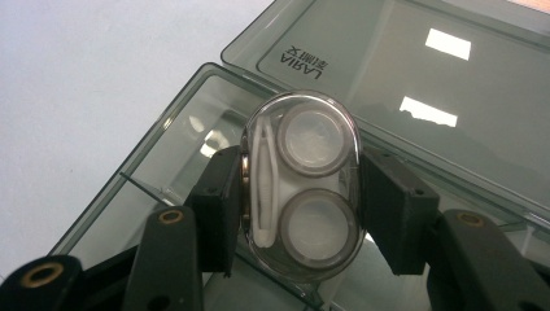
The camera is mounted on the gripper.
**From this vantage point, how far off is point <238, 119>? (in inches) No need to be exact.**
7 in.

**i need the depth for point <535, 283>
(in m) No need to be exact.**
0.05 m.

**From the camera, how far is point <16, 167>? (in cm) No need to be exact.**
17 cm.

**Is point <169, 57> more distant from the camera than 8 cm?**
Yep.

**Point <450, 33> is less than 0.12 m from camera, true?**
Nope.

